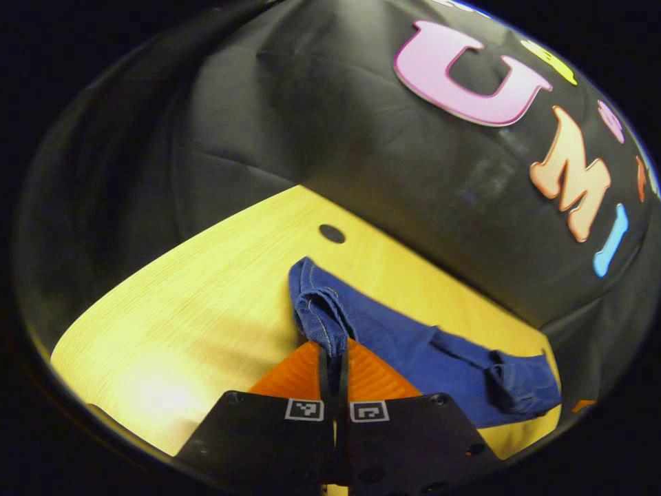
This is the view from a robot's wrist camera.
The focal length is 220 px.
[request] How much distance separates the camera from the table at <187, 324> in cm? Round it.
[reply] 16
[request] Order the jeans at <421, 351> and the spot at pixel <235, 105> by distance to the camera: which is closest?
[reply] jeans at <421, 351>
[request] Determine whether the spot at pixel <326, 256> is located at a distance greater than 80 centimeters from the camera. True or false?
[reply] False
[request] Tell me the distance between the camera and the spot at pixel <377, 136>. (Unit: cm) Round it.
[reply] 37
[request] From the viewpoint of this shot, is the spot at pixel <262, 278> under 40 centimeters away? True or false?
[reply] True
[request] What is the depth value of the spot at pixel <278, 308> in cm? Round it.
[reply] 22
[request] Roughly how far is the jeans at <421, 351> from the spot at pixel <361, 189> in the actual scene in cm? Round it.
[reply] 37
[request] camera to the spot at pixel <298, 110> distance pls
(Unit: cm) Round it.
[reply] 38
